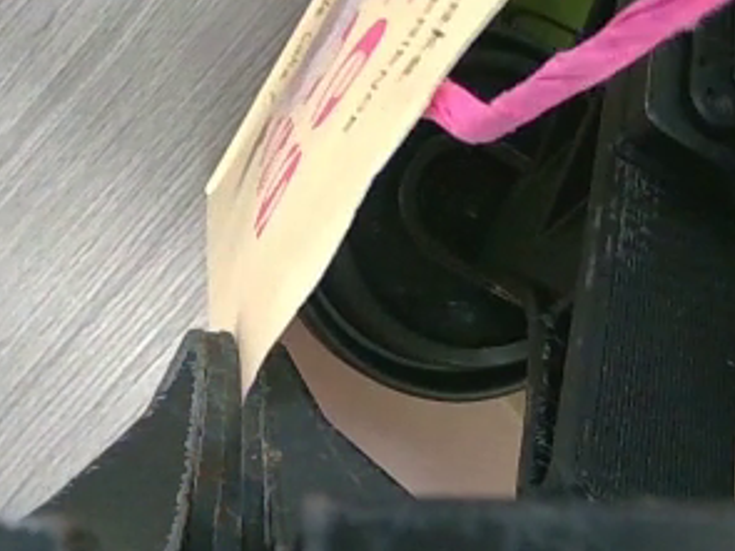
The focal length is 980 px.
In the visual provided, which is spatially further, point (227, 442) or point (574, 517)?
point (227, 442)

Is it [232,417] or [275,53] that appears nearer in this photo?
[232,417]

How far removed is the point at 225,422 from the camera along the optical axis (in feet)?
0.344

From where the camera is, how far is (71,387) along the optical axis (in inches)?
15.30

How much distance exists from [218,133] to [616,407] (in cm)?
27.8

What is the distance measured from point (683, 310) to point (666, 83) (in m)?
0.032

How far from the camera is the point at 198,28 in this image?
1.175ft

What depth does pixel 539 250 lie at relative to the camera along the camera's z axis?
0.622 ft

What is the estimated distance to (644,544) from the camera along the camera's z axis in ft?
0.117

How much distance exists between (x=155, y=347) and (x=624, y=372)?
0.970 feet

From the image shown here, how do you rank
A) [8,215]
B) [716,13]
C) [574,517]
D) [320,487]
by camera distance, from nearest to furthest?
1. [574,517]
2. [320,487]
3. [716,13]
4. [8,215]

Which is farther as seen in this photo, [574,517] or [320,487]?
[320,487]

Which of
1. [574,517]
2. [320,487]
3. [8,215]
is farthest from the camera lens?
[8,215]

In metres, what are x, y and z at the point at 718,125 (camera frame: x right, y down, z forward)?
(0.047, -0.020, 0.137)

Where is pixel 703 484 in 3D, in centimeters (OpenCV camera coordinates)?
(3.8, 2.4, 11.7)

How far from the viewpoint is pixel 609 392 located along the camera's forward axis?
0.116 metres

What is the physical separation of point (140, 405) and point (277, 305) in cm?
27.2

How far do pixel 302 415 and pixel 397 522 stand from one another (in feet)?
0.239

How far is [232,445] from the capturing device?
9.9 centimetres

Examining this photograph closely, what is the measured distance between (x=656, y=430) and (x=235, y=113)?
0.912 ft

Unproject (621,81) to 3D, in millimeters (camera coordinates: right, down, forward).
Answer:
(36, -28, 142)

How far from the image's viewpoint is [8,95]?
353 mm

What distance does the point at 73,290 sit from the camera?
0.378 metres
